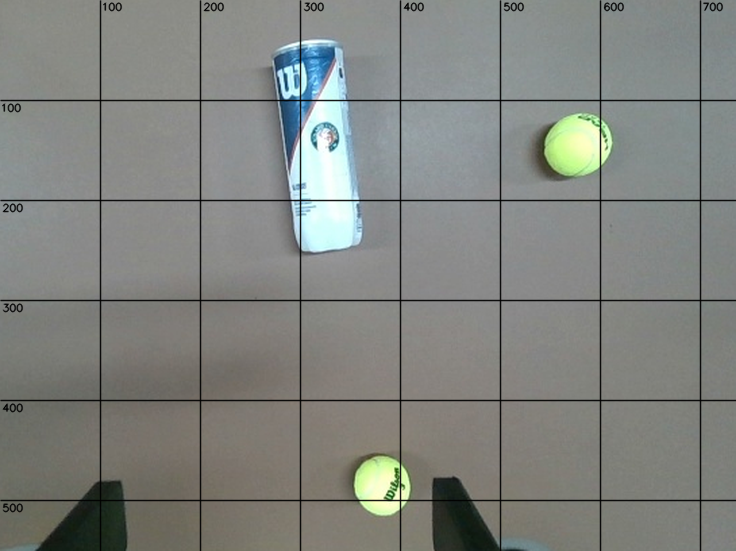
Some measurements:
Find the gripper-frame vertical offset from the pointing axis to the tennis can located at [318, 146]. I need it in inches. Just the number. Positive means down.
-6.6
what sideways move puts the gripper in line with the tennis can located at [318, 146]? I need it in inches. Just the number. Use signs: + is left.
-0.7
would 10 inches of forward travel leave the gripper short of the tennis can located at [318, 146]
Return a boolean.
True
